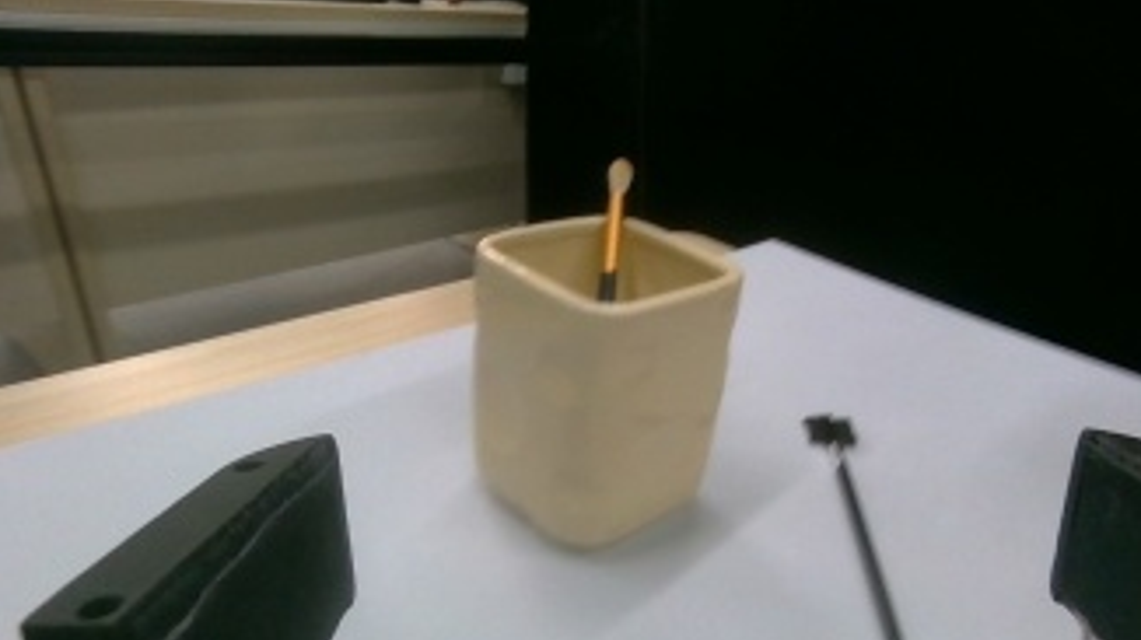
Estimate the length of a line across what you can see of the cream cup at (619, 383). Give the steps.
Real size ≈ 9.6 cm
Edge pixels: (475, 378), (720, 388)
Apparent size = √((720 - 475)² + (388 - 378)²) = 245 px
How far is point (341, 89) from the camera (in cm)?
145.3
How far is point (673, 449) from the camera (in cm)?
30.1
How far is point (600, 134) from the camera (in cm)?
140.4
